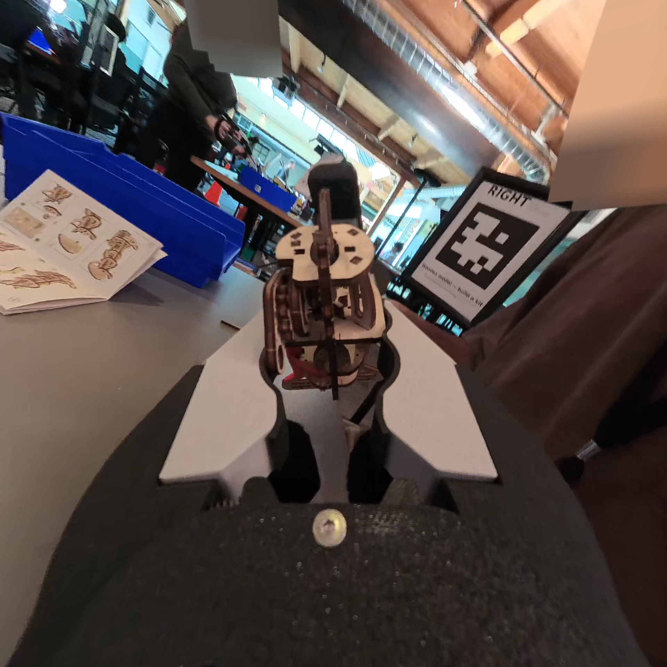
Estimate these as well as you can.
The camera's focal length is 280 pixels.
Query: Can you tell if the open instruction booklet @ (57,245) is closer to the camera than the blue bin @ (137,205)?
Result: yes
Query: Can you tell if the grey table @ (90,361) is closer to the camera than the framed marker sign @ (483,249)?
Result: yes
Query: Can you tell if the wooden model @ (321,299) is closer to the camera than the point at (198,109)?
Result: yes
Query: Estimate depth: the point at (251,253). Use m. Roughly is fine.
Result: 2.53 m
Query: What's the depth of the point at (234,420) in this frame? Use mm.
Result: 74 mm
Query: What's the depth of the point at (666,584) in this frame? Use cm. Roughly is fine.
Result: 16 cm
